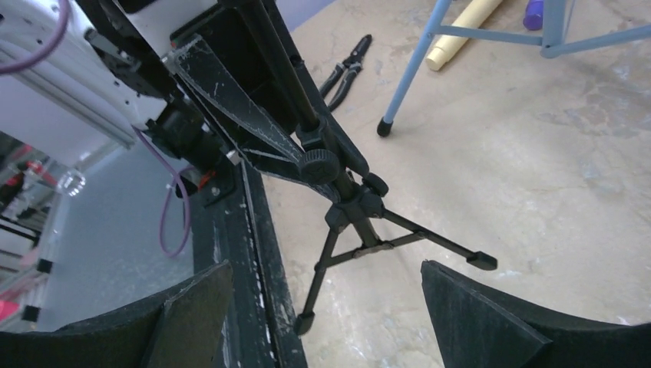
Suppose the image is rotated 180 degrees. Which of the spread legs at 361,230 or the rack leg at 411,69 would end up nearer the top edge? the spread legs
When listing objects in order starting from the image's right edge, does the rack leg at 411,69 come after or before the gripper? before
